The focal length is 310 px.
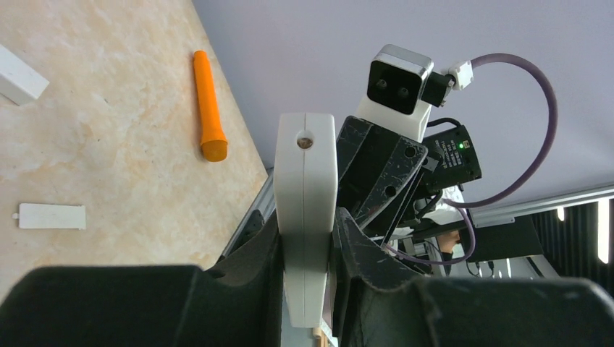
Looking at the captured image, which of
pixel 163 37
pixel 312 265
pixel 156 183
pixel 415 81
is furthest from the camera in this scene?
pixel 163 37

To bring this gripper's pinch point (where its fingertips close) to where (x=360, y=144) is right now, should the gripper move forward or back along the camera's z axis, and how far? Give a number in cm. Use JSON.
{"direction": "forward", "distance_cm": 8.9}

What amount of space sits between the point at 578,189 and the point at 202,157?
0.93m

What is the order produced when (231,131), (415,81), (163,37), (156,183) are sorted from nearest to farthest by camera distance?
(415,81) → (156,183) → (163,37) → (231,131)

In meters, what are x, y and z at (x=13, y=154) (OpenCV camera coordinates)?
(-0.283, -0.018, 0.293)

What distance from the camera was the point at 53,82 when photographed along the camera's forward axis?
34.6 cm

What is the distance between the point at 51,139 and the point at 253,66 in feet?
1.75

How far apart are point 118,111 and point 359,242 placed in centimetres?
44.0

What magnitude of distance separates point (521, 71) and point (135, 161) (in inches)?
31.74

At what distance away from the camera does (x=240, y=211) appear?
0.66 meters

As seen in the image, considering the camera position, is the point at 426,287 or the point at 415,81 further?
the point at 415,81

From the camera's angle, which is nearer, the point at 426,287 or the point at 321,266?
the point at 426,287

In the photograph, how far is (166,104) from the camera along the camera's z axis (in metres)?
0.52

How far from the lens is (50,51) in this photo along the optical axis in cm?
35.2

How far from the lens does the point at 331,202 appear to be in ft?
0.34

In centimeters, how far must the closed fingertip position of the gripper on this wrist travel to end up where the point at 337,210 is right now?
1.4

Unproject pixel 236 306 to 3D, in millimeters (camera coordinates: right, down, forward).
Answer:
(-11, 20, 47)

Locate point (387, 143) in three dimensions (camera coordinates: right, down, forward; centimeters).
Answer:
(5.7, -2.3, 23.5)

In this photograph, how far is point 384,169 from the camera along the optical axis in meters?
0.23

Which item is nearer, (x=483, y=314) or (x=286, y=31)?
(x=483, y=314)

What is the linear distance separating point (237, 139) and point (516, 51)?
0.67 metres

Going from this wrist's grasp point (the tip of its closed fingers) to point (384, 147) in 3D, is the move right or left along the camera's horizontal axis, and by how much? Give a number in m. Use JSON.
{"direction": "right", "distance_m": 0.055}

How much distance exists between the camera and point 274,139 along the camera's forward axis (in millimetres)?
869

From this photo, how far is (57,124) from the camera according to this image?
1.110ft

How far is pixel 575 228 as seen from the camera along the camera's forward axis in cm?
296.3

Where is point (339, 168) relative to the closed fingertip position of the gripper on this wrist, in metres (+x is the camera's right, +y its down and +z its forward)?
(0.021, -0.023, 0.085)

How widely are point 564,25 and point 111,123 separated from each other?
878 millimetres
